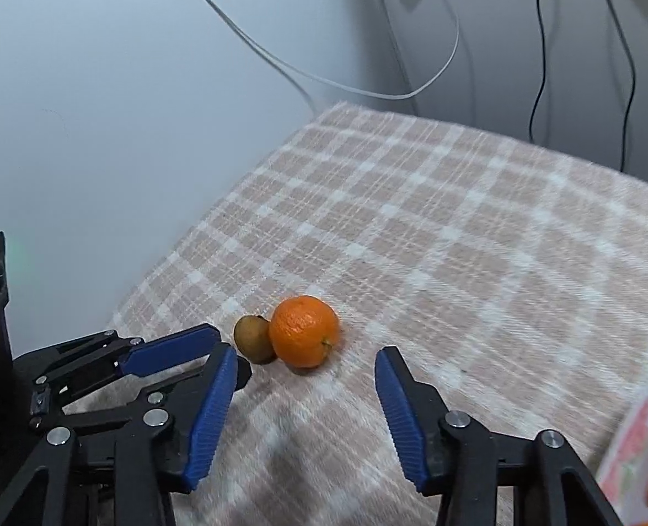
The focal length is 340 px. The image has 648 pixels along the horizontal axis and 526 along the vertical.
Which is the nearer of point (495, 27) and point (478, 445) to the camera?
point (478, 445)

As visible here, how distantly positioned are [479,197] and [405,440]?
18.0 centimetres

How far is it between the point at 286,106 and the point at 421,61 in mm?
227

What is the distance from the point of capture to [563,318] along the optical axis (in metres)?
0.142

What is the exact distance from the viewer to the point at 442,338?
0.164m

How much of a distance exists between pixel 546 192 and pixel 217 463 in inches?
10.39

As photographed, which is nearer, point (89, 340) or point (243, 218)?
point (89, 340)

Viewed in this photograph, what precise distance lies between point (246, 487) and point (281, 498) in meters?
0.021

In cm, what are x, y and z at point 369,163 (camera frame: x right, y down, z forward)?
(3.9, -8.2, 27.3)

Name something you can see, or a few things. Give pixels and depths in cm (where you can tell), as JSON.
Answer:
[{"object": "flowered plate", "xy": [641, 421]}, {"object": "tangerine", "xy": [304, 331], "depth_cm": 16.5}]

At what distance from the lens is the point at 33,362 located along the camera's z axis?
0.137 metres

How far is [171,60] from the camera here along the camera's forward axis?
0.238 m

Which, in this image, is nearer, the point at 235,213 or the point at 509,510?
the point at 509,510

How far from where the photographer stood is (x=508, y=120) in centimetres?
39.1

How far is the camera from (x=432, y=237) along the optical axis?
20.5 centimetres

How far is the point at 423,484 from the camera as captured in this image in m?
0.062

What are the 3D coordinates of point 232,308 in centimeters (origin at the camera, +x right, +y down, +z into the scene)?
(-6.3, 3.1, 22.8)

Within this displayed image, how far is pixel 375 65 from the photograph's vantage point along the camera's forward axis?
411 millimetres
